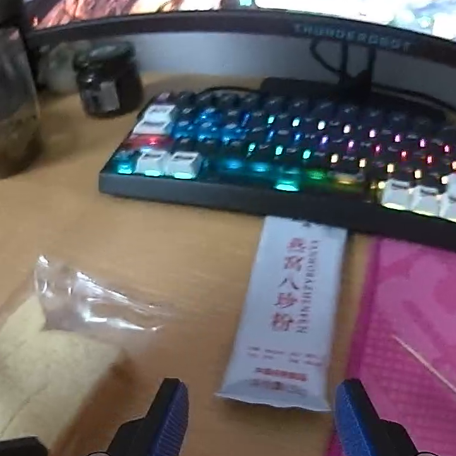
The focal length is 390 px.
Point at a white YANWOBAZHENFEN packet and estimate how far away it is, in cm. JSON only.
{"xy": [279, 360], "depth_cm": 17.4}
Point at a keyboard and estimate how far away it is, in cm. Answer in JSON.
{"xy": [384, 170], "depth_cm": 23.1}
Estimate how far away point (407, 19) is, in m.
0.182
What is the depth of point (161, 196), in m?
0.252
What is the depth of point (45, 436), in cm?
14.3
